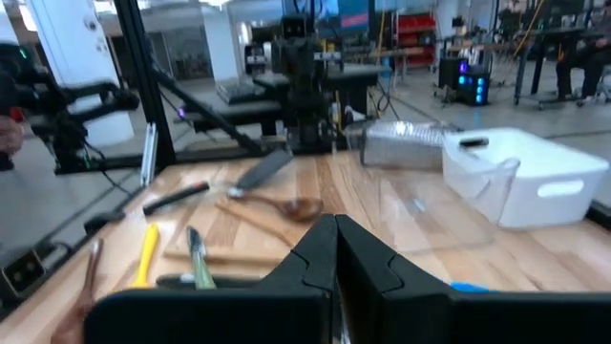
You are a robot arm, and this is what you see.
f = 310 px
Counting items across the picture from one side, which side, left or right, should you count from for the wooden spoon @ (69, 330) to be counted before the green-handled knife @ (196, 240)?
1. right
2. left
2.
Would tapping the yellow spoon @ (151, 237) from the left move it closer to the middle of the image?
1. no
2. yes
2.
Judging sizes from this photo as if everything were the same distance away, would you underestimate or overestimate the size of the yellow spoon @ (151, 237) relative to the wooden spoon @ (69, 330)?
1. overestimate
2. underestimate
2.
If the wooden spoon @ (69, 330) is to end up where the green-handled knife @ (196, 240) is now, must it go left or right in the camera view?
1. left
2. right
2.
Were the photo printed and hung upside down on a wall, which of the wooden spoon @ (69, 330) or the yellow spoon @ (151, 237) would be seen nearer the floor?
1. the wooden spoon
2. the yellow spoon
2.
In the camera view, which side of the yellow spoon @ (151, 237), right or left, faces toward the gripper?
1. right
2. left
1.
